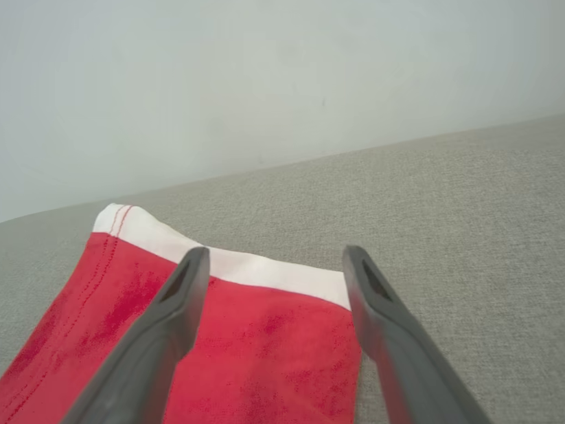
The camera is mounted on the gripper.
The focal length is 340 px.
Prompt: Checking: how far is the surface at (314, 33) from the surface at (290, 141), in centimeters? Just the number.
Response: 13.8

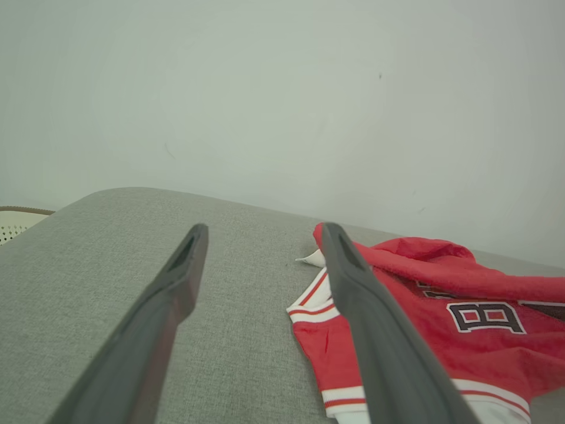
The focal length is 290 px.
Prompt: Checking: how far is the surface at (535, 94) from the surface at (518, 115), in centimeters? Just the number.
Response: 4.3

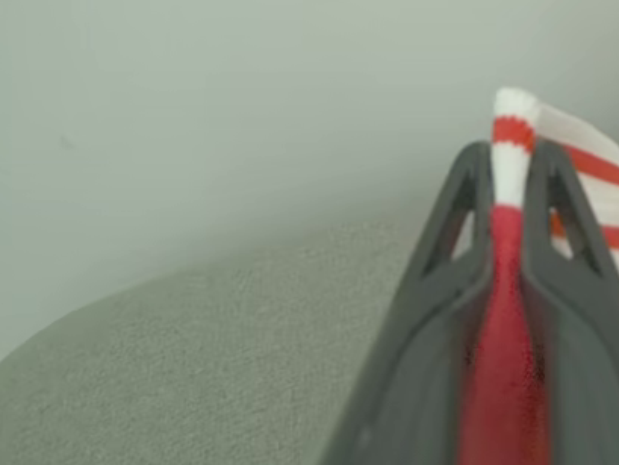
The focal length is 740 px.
Prompt: Checking: how far is the surface at (180, 411) from the surface at (230, 174), in centimeters? Just the number.
Response: 24.0

